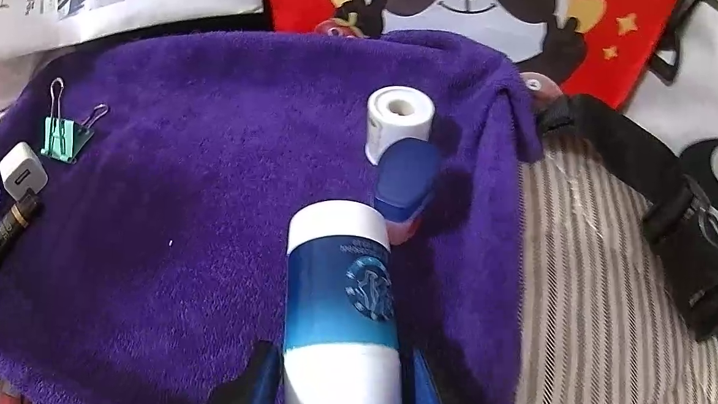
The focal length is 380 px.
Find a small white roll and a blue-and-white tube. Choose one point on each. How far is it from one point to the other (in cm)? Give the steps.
Small white roll: at (398, 124), depth ≈ 15.1 cm
Blue-and-white tube: at (343, 323), depth ≈ 10.5 cm
Difference across the image ≈ 7.7 cm
Depth difference = 15.1 − 10.5 = 4.6 cm
Straight-line distance = √(difference across the image² + depth difference²) = √(7.7² + 4.6²) = 9.0 cm
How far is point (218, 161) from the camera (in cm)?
18.2
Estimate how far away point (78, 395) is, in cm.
9.8
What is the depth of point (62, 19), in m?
0.169
